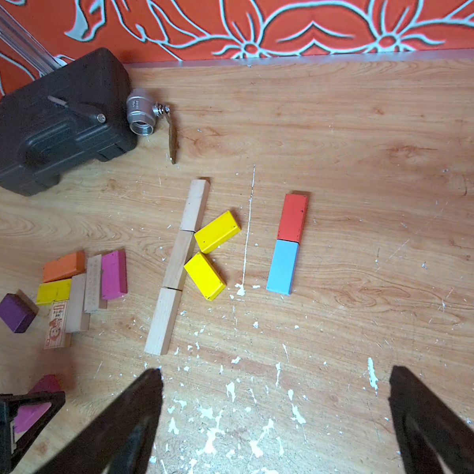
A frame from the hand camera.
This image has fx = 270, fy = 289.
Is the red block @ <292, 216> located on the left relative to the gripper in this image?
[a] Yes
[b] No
[b] No
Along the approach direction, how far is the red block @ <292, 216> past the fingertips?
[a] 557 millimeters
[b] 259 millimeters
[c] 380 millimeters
[b] 259 millimeters
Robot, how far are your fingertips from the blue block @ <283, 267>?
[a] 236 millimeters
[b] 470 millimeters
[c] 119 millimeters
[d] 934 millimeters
[a] 236 millimeters
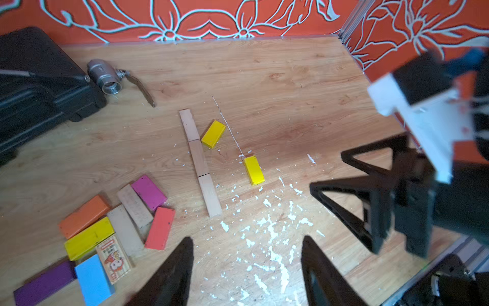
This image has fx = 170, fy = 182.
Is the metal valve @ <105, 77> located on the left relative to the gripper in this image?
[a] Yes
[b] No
[a] Yes
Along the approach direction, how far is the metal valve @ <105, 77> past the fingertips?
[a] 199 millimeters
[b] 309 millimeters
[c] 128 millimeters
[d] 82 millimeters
[b] 309 millimeters
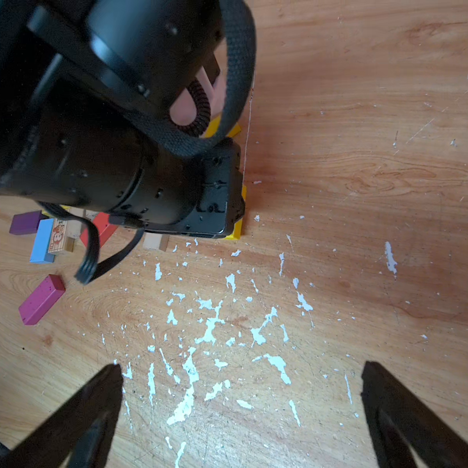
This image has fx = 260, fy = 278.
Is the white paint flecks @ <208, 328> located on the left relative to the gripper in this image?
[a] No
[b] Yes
[b] Yes
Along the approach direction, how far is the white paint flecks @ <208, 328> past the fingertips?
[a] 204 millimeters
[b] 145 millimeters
[b] 145 millimeters
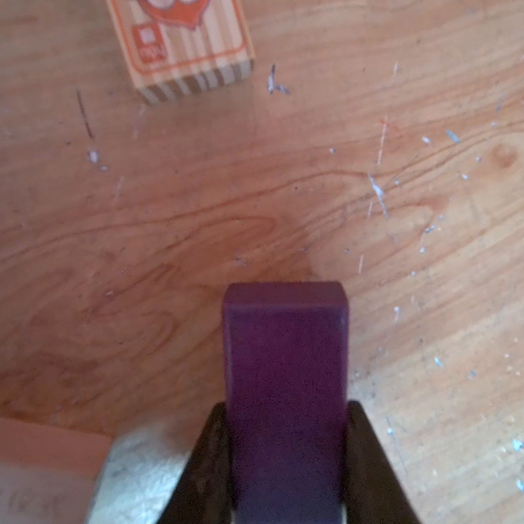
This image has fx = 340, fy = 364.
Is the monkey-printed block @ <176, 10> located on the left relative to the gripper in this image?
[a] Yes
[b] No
[a] Yes
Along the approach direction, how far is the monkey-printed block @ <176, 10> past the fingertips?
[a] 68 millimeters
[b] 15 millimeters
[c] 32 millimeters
[c] 32 millimeters
